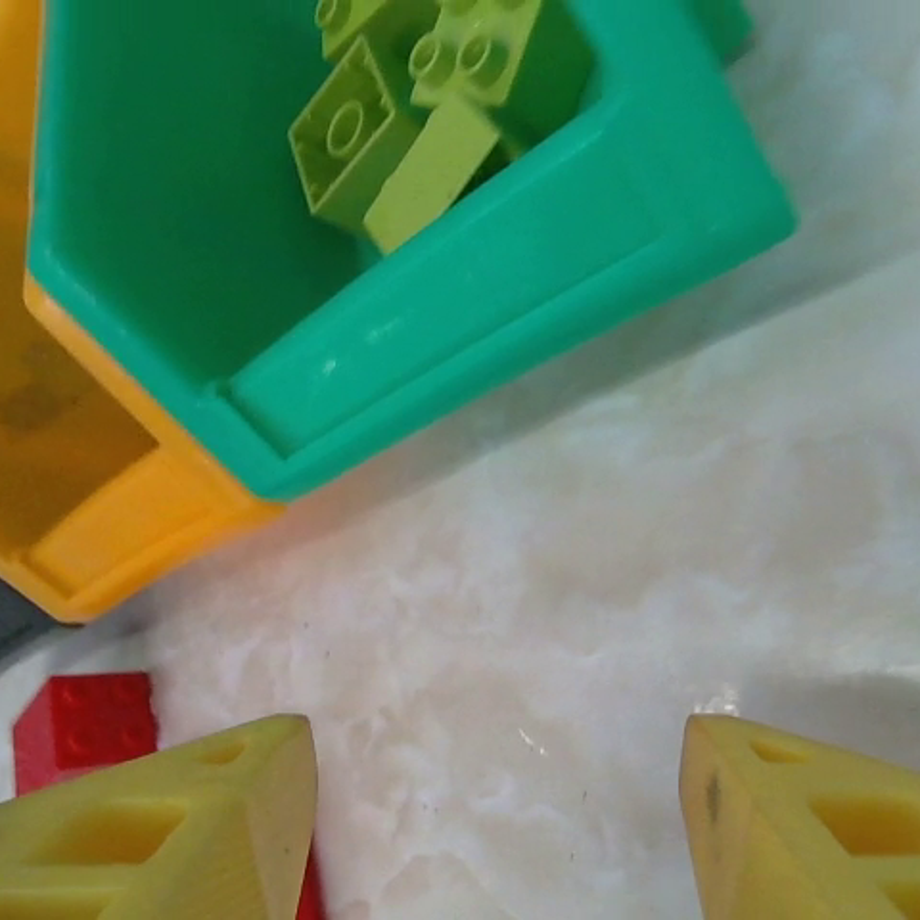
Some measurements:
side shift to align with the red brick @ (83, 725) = 0.131 m to the left
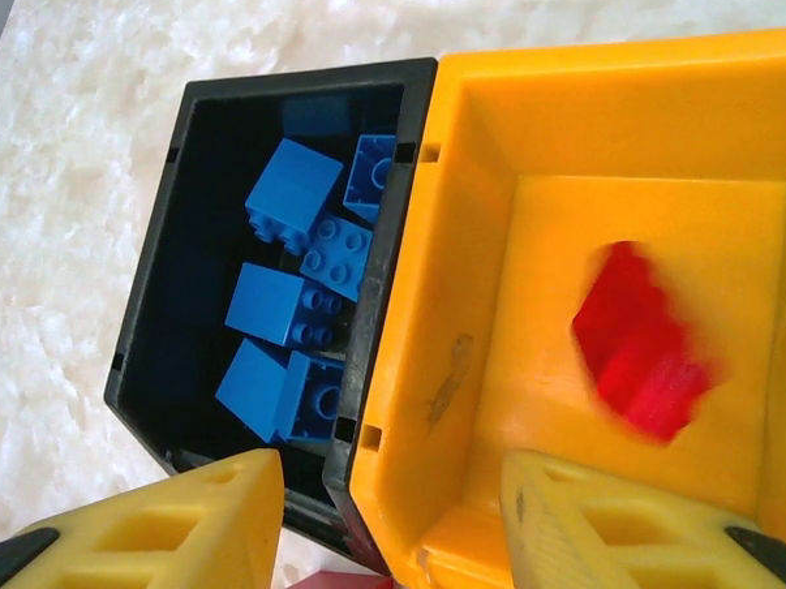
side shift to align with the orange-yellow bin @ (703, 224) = 0.117 m to the right
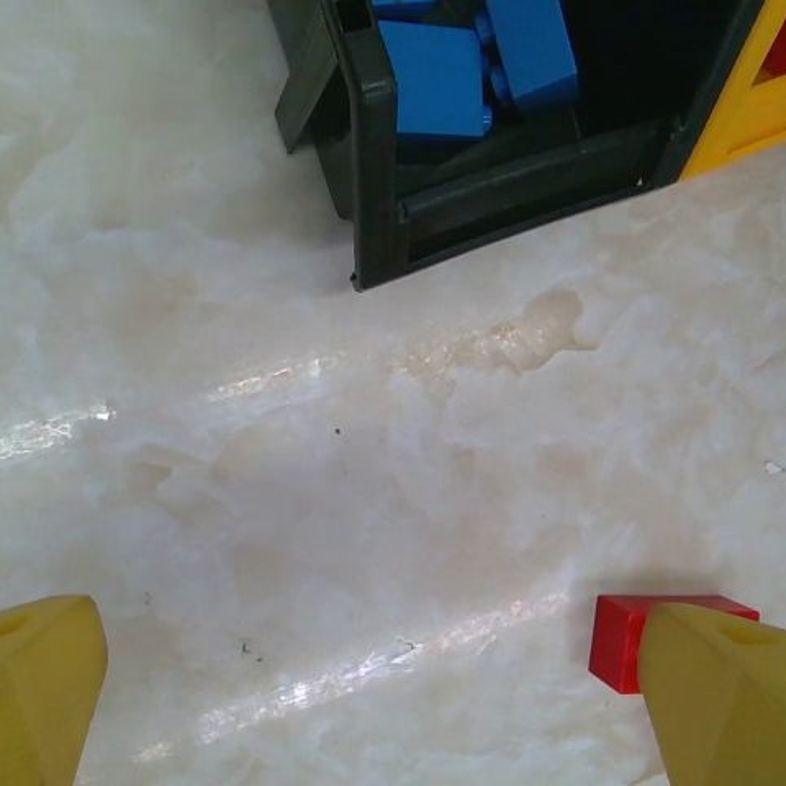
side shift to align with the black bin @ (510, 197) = 0.041 m to the right
